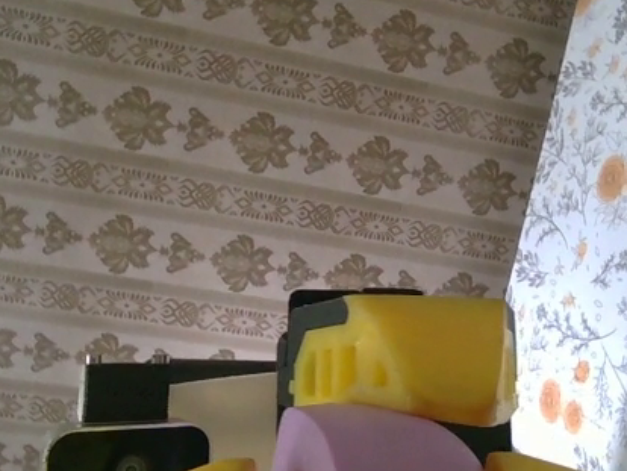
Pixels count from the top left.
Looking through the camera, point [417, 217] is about 705 mm away.
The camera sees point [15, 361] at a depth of 702 mm.
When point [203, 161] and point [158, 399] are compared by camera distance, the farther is point [203, 161].
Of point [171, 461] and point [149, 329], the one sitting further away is point [149, 329].
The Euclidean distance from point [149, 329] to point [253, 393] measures 551 mm.
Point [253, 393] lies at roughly 186 mm from the camera.
